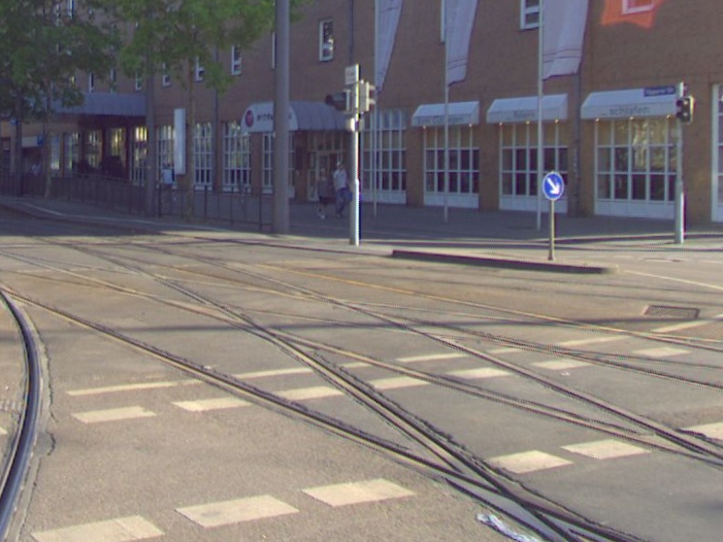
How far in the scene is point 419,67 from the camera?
39363 mm

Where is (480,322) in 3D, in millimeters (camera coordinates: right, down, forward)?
(1261, 533, 12331)

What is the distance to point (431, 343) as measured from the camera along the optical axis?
1043 centimetres

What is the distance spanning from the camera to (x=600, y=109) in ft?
108

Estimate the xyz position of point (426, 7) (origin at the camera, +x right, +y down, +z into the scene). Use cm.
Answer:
(235, -948, 3886)

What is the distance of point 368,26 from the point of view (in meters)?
41.6

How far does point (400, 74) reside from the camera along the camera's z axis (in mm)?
40257

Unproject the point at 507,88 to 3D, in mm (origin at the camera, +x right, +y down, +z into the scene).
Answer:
(4729, -5963, 35915)

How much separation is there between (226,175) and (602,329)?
136ft

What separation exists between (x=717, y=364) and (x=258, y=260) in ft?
36.6

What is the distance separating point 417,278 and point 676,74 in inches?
655

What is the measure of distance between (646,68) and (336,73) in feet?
48.9

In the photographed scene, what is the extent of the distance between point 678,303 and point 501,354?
5696mm

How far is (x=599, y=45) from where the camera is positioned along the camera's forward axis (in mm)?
33055

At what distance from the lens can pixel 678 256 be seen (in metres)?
26.8

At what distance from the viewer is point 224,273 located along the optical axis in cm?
1727

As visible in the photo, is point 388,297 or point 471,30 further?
point 471,30

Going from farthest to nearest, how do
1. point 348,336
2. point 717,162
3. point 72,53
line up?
point 72,53
point 717,162
point 348,336

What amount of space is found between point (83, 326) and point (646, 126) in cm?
2375

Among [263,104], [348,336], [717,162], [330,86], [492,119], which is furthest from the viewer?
[263,104]

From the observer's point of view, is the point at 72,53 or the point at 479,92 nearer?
the point at 72,53

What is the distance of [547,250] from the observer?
27.9 meters

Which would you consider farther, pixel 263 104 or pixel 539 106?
pixel 263 104
